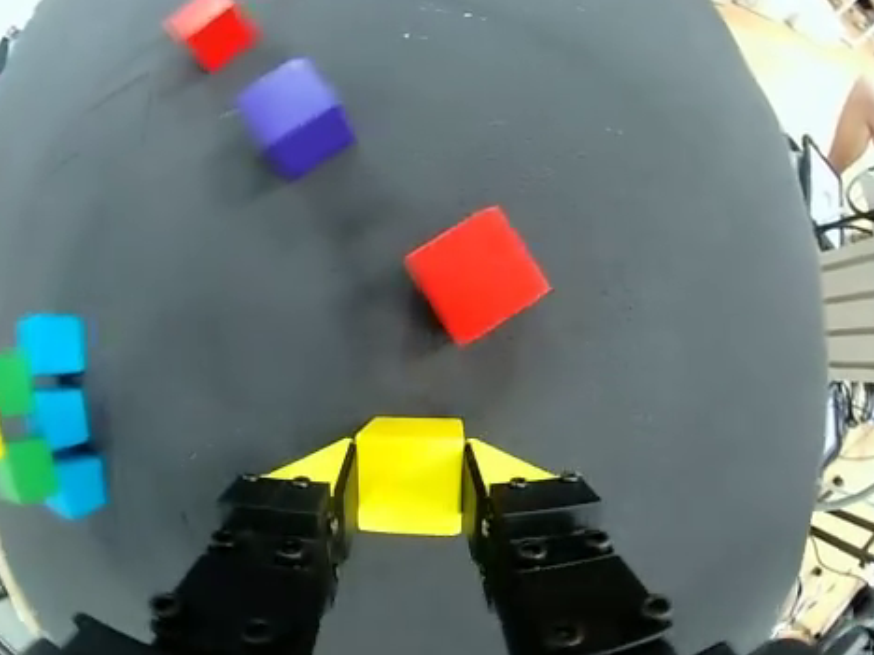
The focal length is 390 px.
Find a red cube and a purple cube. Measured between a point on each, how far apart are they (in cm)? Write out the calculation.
Red cube: at (479, 277), depth ≈ 10.7 cm
Purple cube: at (292, 111), depth ≈ 11.9 cm
Gap in the image plane ≈ 8.3 cm
Depth gap = 11.9 − 10.7 = 1.2 cm
Straight-line distance = √(gap in the image plane² + depth gap²) = √(8.3² + 1.2²) = 8.4 cm
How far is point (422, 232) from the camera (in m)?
0.142
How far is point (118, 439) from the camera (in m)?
0.150
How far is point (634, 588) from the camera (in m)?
0.045
